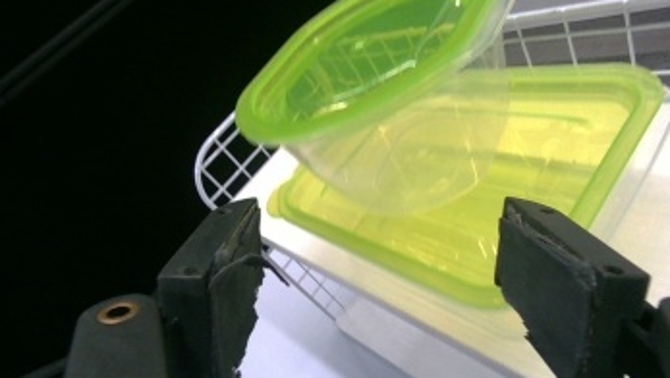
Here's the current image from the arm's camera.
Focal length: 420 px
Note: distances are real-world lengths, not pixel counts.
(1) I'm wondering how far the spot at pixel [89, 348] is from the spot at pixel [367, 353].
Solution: 39.8 cm
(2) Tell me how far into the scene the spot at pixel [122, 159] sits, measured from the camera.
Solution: 111.7 cm
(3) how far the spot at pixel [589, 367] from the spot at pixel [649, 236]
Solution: 11.6 cm
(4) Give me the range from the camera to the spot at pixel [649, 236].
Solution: 15.6 cm
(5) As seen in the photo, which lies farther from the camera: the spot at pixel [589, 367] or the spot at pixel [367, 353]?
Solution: The spot at pixel [367, 353]
